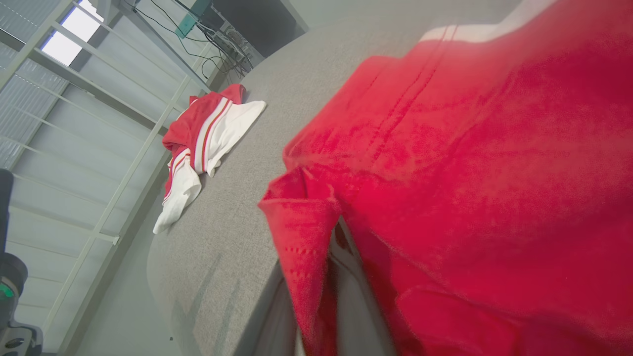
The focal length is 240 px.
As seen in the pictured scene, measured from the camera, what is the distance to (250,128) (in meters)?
0.301

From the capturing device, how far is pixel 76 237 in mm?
1636

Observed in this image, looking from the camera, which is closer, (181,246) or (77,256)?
(181,246)

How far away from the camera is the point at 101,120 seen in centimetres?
166.8

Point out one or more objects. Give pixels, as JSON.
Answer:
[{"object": "red cloth", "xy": [301, 232]}]

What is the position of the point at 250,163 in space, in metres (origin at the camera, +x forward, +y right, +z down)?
(0.256, -0.069, -0.037)

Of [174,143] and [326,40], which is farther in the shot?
[174,143]

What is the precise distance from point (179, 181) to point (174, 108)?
199.8 centimetres

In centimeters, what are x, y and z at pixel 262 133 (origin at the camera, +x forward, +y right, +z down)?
(27.0, -6.0, -7.2)

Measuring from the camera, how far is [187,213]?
0.333 m

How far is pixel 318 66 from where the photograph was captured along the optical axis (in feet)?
0.851

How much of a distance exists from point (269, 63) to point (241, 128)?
0.180 metres

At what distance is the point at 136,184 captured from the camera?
1.856m

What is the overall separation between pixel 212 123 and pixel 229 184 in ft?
0.406

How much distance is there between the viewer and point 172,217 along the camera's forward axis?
343 mm

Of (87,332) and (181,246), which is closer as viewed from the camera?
(181,246)

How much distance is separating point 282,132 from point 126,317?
1581 mm

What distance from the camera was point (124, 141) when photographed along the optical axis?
5.830ft
